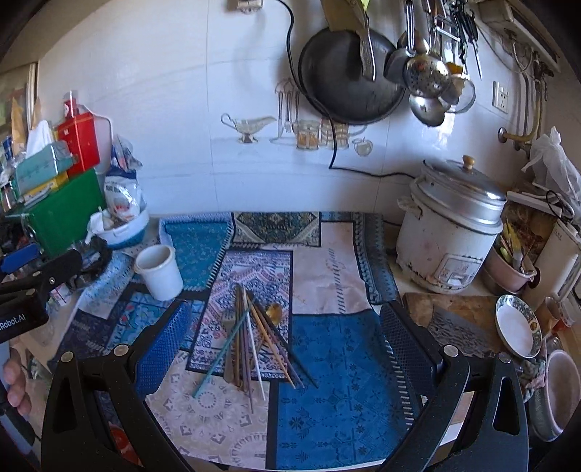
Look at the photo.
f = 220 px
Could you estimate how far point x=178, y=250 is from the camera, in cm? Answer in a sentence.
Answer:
The estimated depth of point x=178, y=250 from the camera is 56.6 cm.
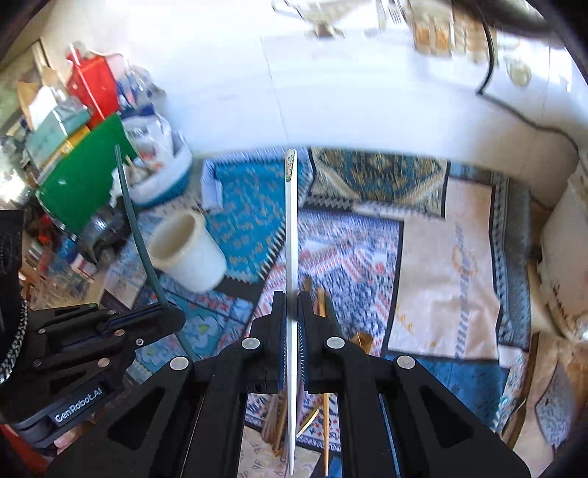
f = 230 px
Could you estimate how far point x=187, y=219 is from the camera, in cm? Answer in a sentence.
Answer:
The estimated depth of point x=187, y=219 from the camera is 28.8 cm.
